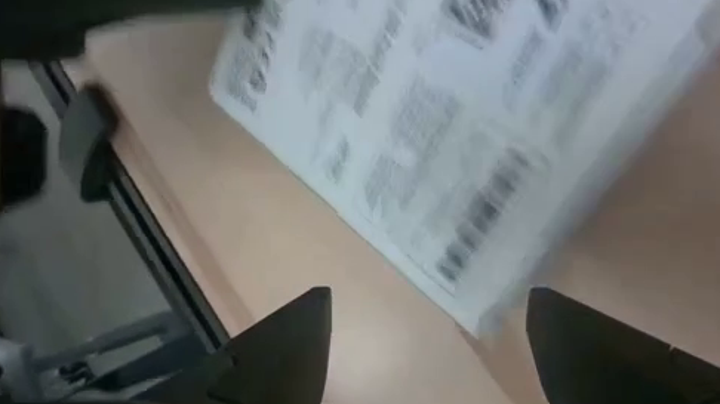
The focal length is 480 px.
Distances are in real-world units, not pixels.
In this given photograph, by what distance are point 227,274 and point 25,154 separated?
0.09 meters

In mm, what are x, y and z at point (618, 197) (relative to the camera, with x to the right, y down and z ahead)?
(58, -1, 105)

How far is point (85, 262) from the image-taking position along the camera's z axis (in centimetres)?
210.4

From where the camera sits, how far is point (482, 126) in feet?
0.40

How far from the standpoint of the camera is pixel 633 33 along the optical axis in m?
0.10

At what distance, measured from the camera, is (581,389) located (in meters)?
0.08

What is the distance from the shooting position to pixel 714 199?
9.4 centimetres

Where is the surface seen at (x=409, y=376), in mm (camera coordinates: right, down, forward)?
(16, 56, 151)

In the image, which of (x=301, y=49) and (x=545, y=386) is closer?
(x=545, y=386)

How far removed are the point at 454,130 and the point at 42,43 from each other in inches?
5.10

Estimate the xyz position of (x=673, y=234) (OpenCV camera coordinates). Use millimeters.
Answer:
(68, 7, 99)

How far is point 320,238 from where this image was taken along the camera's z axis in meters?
0.16

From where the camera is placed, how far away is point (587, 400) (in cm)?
7.7

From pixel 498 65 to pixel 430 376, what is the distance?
0.09 metres

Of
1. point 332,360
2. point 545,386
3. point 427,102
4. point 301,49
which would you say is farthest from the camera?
point 332,360

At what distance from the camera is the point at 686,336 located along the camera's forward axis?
0.331 feet

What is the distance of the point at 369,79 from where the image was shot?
0.458 feet

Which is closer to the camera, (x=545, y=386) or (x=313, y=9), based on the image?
(x=545, y=386)

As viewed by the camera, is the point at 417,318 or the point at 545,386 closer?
the point at 545,386

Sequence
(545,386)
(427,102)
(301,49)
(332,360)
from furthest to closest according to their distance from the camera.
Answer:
(332,360) > (301,49) > (427,102) > (545,386)

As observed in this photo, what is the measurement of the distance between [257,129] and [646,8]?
121 millimetres

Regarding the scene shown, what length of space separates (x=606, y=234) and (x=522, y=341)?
0.04 metres

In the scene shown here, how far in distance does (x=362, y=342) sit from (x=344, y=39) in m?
0.10
